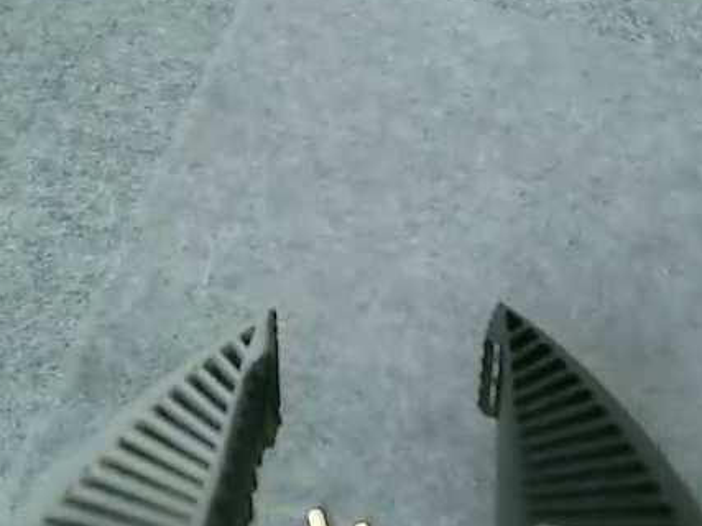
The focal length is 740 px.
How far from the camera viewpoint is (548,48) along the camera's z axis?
1.237 feet

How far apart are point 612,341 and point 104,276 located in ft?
0.715

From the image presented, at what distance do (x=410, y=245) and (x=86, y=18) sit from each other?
209 mm

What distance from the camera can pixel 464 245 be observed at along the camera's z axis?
33.2 centimetres

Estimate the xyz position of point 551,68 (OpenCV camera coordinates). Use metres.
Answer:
(0.101, -0.098, 0.372)

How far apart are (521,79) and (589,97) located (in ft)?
0.111

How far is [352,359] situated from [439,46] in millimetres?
170

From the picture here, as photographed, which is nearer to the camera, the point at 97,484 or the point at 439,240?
the point at 97,484

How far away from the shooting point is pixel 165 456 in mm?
94

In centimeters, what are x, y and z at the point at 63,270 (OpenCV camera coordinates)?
(-12.5, 0.3, 32.3)

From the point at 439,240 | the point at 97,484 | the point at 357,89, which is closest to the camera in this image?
the point at 97,484

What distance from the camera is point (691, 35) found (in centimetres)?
38.2

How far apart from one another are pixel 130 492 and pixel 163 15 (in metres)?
0.339

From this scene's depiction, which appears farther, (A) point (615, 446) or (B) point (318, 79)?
(B) point (318, 79)

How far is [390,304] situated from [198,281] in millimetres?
84

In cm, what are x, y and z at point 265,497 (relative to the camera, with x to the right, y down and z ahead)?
(-3.3, 8.9, 28.9)

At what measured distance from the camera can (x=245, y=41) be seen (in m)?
0.374

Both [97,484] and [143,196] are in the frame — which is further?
[143,196]

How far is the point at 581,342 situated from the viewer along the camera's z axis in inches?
12.41

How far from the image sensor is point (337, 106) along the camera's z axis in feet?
1.180

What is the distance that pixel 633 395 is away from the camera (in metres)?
0.307

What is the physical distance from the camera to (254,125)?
1.163 ft

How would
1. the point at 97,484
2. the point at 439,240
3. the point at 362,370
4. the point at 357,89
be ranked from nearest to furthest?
the point at 97,484 → the point at 362,370 → the point at 439,240 → the point at 357,89
